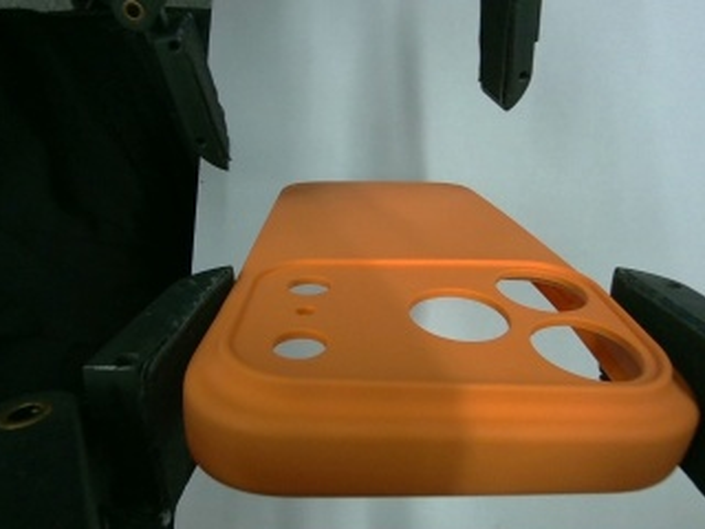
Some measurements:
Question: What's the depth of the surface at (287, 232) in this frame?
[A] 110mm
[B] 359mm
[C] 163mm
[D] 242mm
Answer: [A] 110mm

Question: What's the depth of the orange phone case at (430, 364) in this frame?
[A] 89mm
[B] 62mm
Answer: [B] 62mm

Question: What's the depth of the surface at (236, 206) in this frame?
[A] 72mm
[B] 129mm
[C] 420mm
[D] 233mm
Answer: [D] 233mm

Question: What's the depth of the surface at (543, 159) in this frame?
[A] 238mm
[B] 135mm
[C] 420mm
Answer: [A] 238mm

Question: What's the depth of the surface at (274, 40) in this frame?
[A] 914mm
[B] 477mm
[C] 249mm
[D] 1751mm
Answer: [C] 249mm

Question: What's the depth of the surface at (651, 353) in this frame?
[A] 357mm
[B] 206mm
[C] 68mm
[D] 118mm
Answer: [C] 68mm

